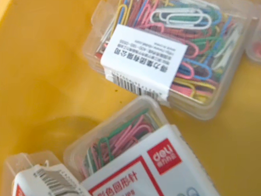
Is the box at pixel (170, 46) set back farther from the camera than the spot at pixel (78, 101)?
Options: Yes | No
No

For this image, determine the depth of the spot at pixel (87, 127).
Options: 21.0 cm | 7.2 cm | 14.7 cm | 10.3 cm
14.7 cm

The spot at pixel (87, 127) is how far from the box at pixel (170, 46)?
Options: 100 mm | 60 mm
60 mm

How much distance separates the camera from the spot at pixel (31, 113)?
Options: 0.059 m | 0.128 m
0.128 m

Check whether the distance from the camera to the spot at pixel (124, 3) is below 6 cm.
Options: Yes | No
No

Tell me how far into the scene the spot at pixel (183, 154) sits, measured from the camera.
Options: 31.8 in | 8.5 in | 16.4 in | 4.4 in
4.4 in

